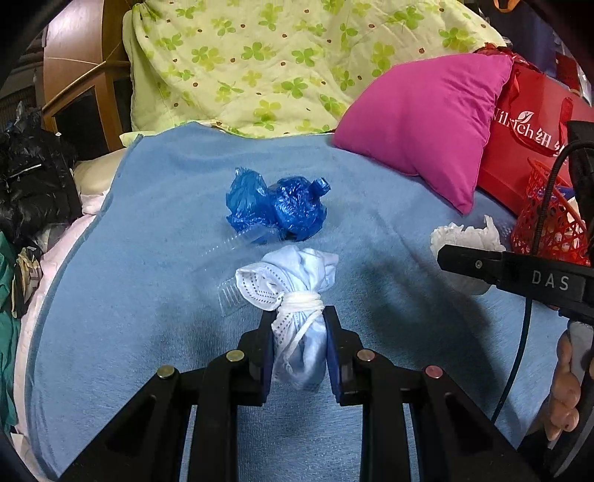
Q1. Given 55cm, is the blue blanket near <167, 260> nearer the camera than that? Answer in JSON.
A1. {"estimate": true}

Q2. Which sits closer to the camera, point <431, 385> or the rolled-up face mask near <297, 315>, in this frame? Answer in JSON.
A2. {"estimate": "point <431, 385>"}

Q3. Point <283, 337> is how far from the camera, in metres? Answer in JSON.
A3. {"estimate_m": 0.100}

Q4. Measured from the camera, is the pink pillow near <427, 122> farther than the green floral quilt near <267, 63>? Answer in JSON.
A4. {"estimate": false}

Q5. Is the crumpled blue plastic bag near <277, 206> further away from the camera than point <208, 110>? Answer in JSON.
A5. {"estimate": false}

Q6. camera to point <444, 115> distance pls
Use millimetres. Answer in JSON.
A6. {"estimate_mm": 266}

